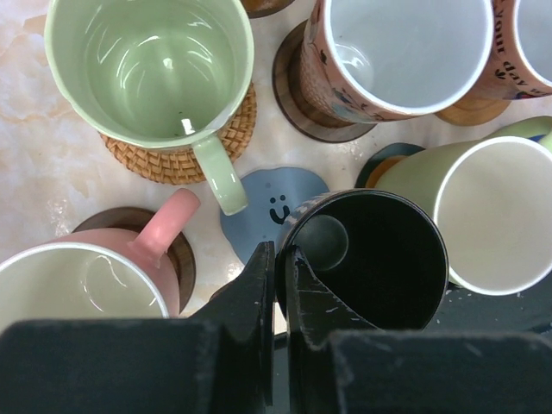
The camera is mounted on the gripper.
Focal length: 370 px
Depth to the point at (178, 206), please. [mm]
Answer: 170 mm
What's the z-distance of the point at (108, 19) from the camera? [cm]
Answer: 18.6 cm
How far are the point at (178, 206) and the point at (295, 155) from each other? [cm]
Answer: 12.2 cm
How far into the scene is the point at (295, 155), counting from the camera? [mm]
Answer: 270 mm
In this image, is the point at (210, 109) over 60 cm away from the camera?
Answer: No
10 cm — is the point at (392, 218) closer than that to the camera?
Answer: No
